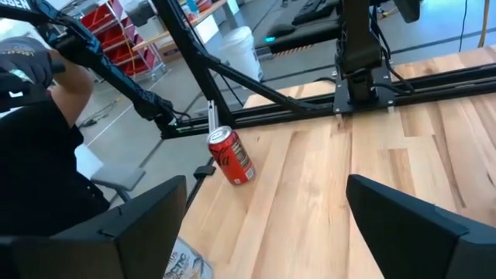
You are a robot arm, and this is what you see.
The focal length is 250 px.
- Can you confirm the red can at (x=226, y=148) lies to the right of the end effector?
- Nope.
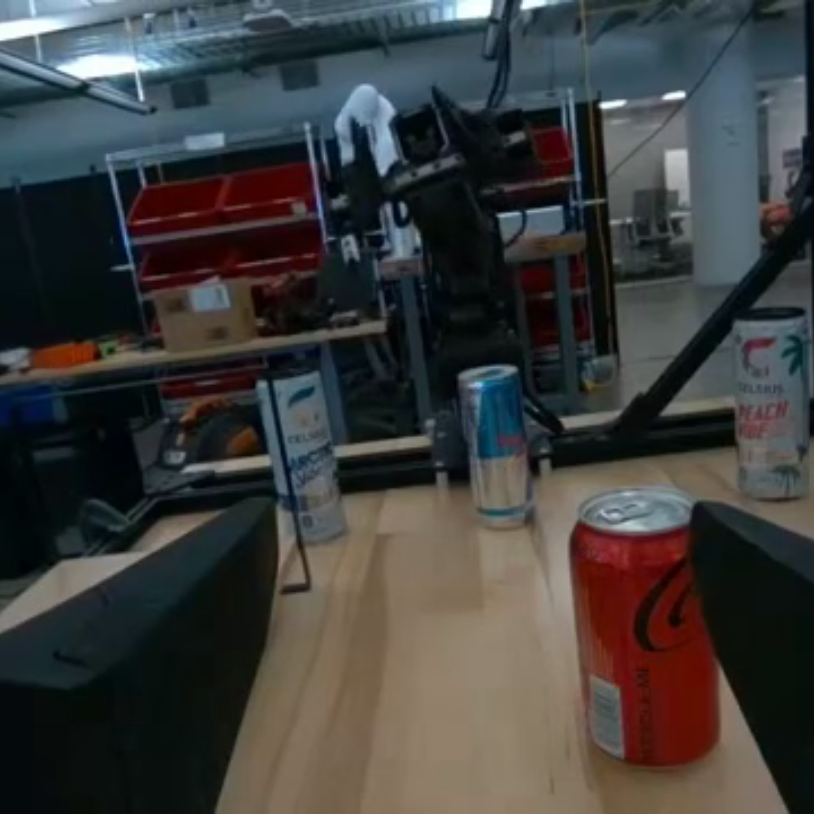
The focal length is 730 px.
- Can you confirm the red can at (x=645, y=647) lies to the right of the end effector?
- Yep.
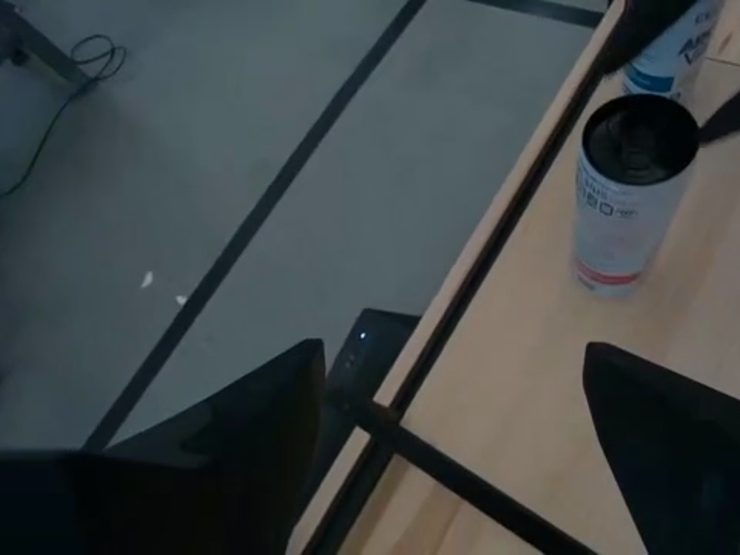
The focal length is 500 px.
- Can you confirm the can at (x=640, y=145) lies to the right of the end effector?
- Yep.
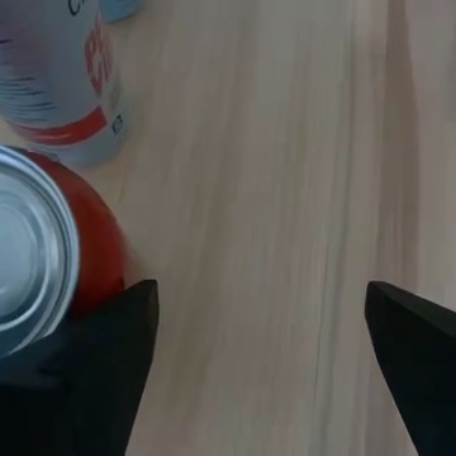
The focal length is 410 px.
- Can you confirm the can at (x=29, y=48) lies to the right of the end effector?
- Nope.
